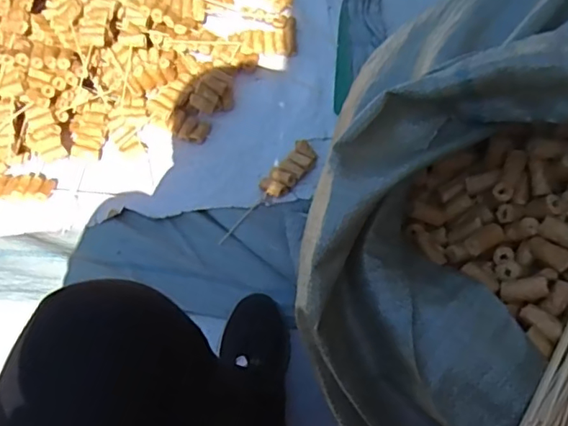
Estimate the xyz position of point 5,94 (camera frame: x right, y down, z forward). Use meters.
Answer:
(-0.456, -0.191, 0.926)

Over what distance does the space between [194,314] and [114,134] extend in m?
0.341

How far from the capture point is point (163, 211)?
2.861 feet

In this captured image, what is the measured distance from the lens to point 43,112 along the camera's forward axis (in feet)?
3.007

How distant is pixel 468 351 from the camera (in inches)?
17.41

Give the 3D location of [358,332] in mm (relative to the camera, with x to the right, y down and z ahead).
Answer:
(72, 116, 511)

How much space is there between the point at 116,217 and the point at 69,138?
0.165m

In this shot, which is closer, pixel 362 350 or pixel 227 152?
pixel 362 350

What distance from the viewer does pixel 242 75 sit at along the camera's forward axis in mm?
995

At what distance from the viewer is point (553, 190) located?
1.777ft

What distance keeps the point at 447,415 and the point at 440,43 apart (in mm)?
375

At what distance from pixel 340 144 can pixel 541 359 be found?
24.9cm

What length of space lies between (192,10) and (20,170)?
0.408 m

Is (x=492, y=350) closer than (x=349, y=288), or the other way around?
(x=492, y=350)

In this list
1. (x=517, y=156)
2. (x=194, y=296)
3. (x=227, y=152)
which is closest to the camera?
(x=517, y=156)

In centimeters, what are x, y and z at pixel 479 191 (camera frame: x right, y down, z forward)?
(21.2, -2.2, 58.2)

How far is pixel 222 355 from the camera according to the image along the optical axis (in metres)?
0.745

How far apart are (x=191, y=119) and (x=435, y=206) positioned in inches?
19.37

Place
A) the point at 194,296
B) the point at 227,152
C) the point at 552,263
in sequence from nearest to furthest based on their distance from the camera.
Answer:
the point at 552,263 → the point at 194,296 → the point at 227,152

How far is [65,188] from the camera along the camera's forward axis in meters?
0.916

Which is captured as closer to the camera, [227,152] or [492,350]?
[492,350]

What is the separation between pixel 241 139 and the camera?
92.3cm

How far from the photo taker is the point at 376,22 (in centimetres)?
103.2
